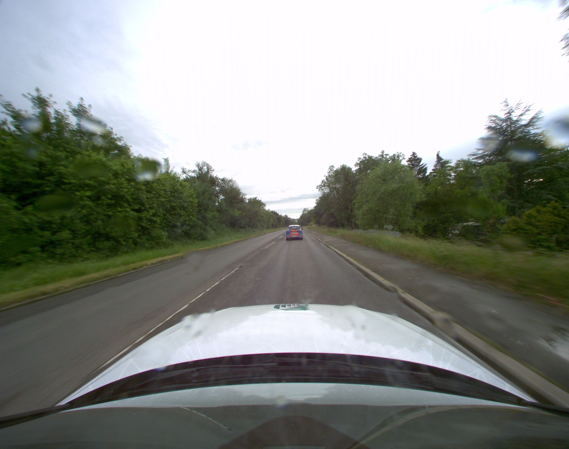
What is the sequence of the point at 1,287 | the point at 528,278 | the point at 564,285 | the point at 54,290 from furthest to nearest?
the point at 1,287 → the point at 54,290 → the point at 528,278 → the point at 564,285

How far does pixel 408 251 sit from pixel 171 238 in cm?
1866

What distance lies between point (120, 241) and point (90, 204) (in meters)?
2.75

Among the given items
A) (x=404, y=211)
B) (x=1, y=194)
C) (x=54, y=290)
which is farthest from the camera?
(x=404, y=211)

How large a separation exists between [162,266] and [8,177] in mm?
9259

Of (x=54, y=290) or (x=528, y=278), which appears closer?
(x=528, y=278)

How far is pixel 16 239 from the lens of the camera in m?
8.48

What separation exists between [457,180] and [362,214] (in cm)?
1414

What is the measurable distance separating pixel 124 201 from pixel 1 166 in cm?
490

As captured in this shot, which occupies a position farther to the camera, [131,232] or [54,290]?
[131,232]

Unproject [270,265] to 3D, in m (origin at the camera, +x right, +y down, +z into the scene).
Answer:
(-0.66, 1.57, 7.92)

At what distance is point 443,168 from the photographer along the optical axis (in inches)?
1165

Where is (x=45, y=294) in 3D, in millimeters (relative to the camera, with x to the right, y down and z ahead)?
(-6269, 1825, 5498)

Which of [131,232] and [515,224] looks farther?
[515,224]

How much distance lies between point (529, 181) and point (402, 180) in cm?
1304

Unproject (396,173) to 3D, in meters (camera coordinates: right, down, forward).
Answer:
(8.72, -3.94, 17.15)

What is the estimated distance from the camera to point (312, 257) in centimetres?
969

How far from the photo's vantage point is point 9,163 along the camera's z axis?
432 inches

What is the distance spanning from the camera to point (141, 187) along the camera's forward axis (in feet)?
45.5

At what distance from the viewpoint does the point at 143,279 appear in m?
6.87

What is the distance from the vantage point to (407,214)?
15.7 m

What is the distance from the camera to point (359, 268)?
713cm

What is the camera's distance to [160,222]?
1655 centimetres
